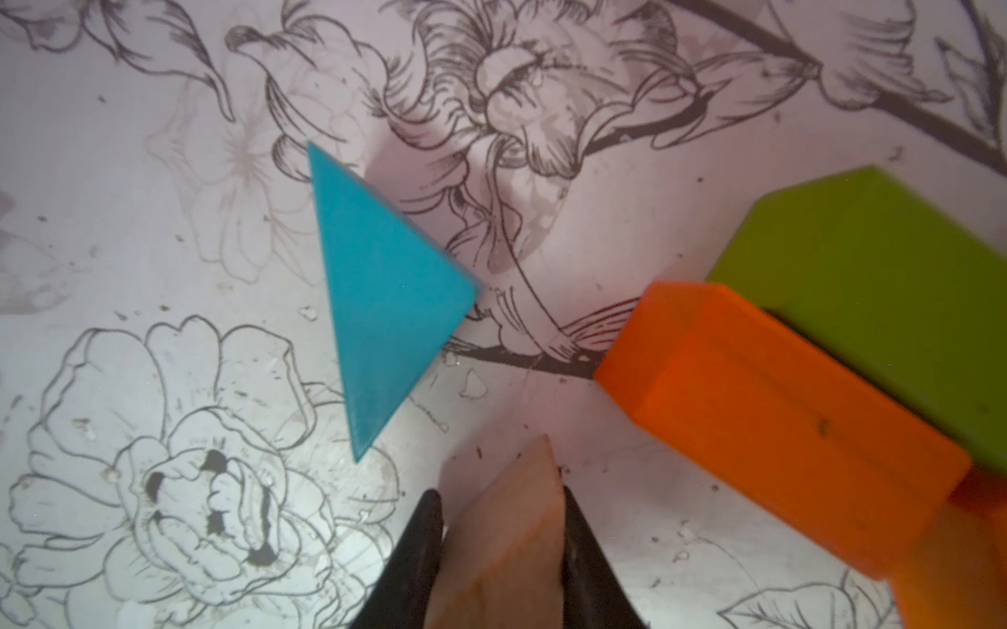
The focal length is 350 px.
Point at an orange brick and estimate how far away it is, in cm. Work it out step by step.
Pixel: (729, 387)
Edges: (735, 487), (824, 353)
Size in the image = sqrt((824 - 735)^2 + (487 - 353)^2) = 161 px
True size ≈ 2.9 cm
Distance = focal length * true size / size in the image = 350 * 2.9 / 161 = 6.3 cm
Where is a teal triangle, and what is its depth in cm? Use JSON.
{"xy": [404, 293], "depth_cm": 6.7}
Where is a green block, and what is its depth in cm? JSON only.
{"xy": [844, 254], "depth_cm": 6.5}
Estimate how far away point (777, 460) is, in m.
0.07
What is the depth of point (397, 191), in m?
0.09
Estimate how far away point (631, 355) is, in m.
0.08
